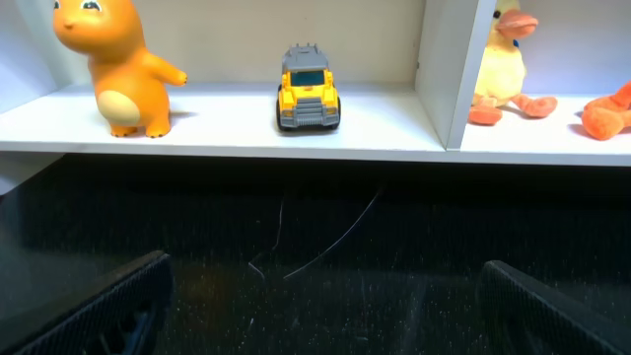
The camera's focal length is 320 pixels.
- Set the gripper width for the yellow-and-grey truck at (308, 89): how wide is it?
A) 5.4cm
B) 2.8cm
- A
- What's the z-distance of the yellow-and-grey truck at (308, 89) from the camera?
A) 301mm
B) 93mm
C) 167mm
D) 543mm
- A
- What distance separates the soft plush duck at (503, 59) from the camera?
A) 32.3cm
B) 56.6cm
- A
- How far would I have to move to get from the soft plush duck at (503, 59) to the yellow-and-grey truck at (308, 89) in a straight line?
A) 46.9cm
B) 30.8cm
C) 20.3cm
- C
